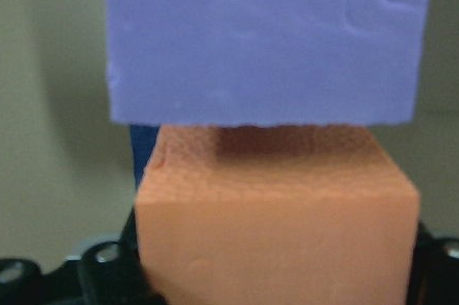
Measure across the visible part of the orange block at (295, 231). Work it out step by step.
Real size ~ 5.7 cm
Opposite edges: (138, 231), (415, 231)
Apparent size = 415 - 138 = 277 px
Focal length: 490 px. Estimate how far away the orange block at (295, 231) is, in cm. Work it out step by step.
Distance = focal length * real size / apparent size = 490 * 5.7 / 277 = 10.1 cm
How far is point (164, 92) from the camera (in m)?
0.09
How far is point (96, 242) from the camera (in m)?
0.12
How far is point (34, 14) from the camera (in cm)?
14.6
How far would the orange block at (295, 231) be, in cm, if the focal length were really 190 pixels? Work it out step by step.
Distance = focal length * real size / apparent size = 190 * 5.7 / 277 = 3.9 cm
